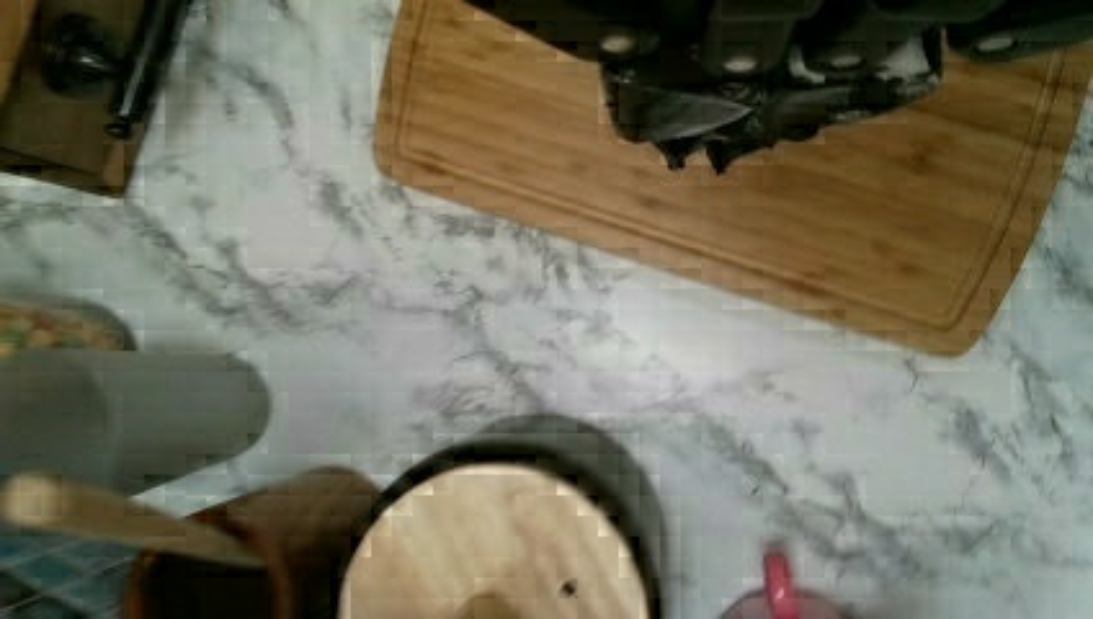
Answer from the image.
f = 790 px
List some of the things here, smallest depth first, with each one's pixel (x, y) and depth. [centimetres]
wooden spoon: [29, 501], 24.0 cm
pot with wooden lid: [534, 517], 36.0 cm
gray cylindrical container: [122, 421], 40.0 cm
gray cylindrical container: [578, 452], 41.4 cm
brown utensil holder: [308, 527], 42.6 cm
wooden cutting board: [913, 228], 47.8 cm
dark wooden box: [45, 135], 49.1 cm

